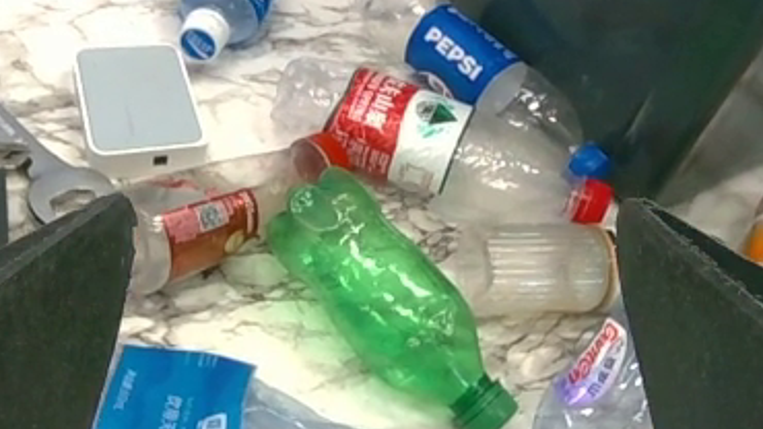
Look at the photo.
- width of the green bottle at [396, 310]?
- About 5.6 centimetres
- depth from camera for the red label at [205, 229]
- About 40.9 centimetres
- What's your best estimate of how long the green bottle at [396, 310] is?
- About 15.9 centimetres
